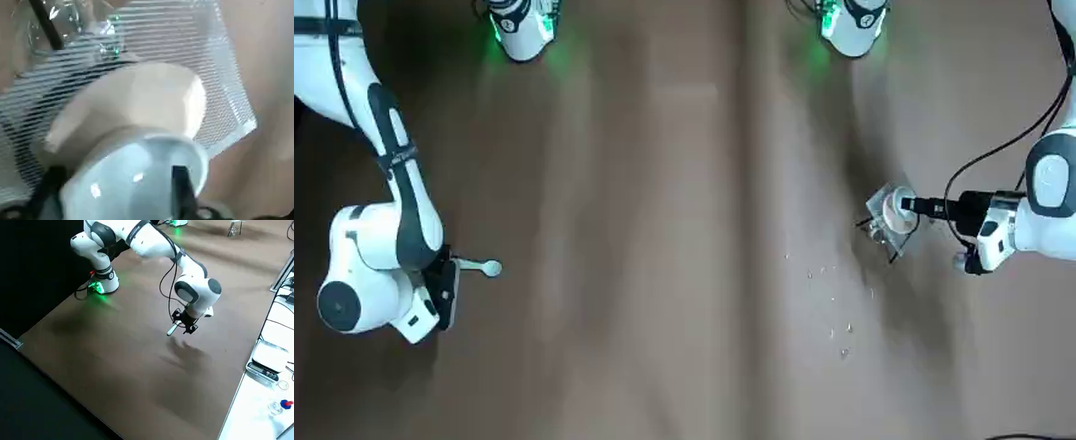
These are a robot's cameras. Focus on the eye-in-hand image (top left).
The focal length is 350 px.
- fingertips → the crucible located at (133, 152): 19 mm.
